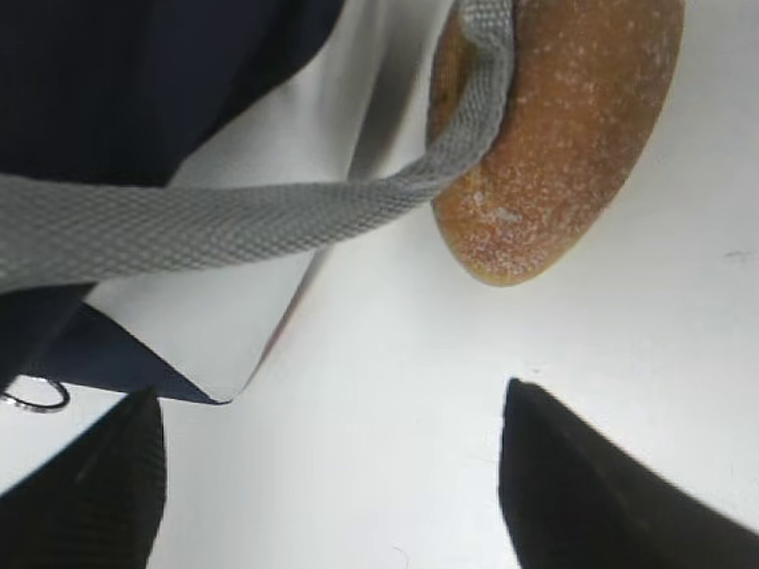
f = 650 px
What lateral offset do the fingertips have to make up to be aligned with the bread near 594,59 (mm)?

right by 72 mm

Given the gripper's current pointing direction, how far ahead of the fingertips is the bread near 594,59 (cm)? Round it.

approximately 8 cm

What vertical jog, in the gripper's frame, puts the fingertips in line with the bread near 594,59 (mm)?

up by 58 mm

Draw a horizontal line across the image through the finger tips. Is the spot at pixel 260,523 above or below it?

below

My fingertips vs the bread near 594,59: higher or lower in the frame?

lower

